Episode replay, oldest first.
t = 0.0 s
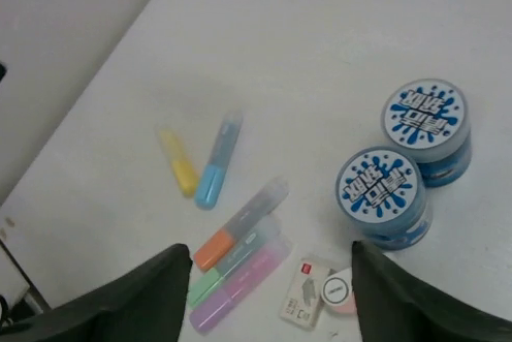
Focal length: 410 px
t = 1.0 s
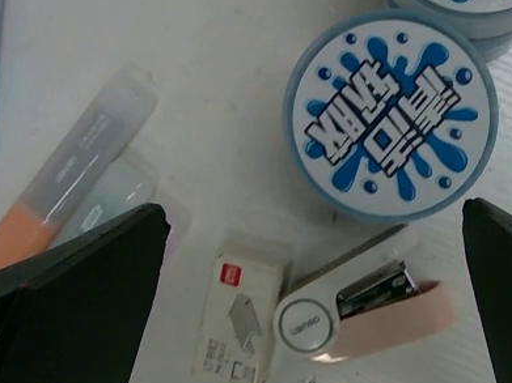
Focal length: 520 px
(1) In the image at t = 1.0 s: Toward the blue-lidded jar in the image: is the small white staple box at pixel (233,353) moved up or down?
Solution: Up.
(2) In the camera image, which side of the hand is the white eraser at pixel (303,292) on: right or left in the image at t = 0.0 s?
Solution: Right.
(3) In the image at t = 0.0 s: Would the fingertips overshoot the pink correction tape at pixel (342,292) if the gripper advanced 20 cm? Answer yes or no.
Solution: Yes.
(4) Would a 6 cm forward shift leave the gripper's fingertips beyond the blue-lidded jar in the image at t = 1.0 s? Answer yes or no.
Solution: Yes.
